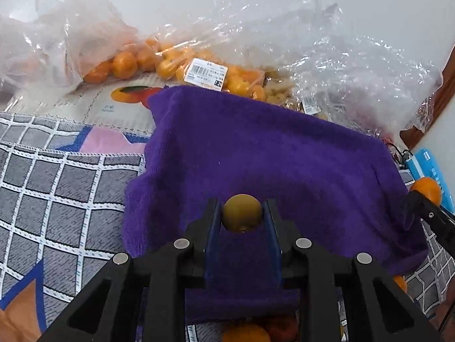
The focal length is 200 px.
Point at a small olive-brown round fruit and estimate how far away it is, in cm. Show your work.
Location: (242, 213)
Opposite edges: (242, 194), (242, 232)
Apparent size = 232 - 194 = 38 px
True size ≈ 2.2 cm
Distance from the camera = focal length · true size / apparent size = 200 · 2.2 / 38 = 11.6 cm
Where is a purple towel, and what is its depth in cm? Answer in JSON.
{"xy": [261, 148], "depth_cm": 22.5}
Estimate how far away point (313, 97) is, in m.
0.28
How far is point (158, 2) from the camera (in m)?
0.25
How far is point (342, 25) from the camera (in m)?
0.29
